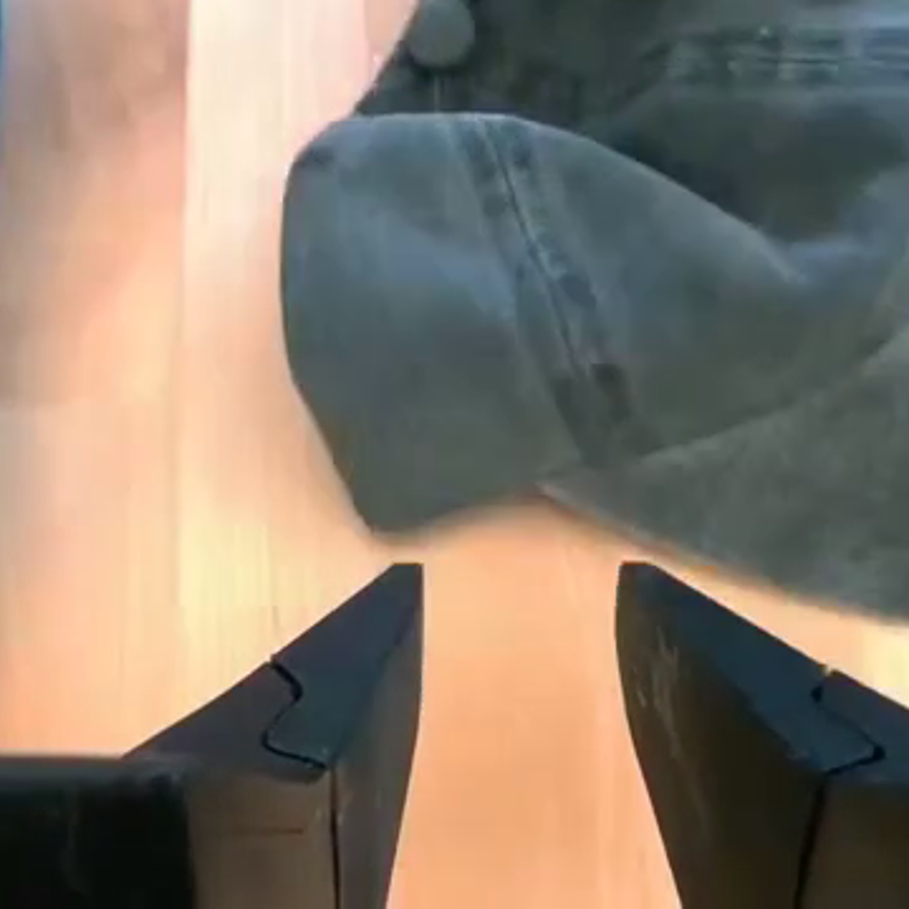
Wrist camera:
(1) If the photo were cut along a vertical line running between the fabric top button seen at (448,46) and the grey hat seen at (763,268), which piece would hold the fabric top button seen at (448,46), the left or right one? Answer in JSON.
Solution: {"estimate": "left"}
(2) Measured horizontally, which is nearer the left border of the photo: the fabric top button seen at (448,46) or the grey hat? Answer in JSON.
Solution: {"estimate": "the fabric top button"}
